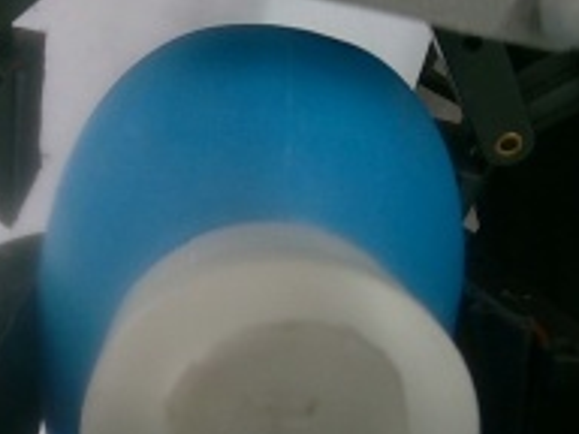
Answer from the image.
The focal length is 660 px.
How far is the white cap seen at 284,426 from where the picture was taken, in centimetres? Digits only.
5.1
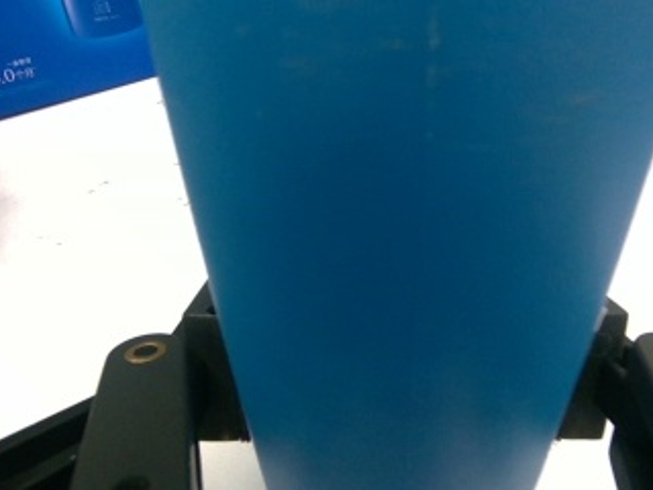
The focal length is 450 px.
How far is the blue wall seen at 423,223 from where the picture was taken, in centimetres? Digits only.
4.2
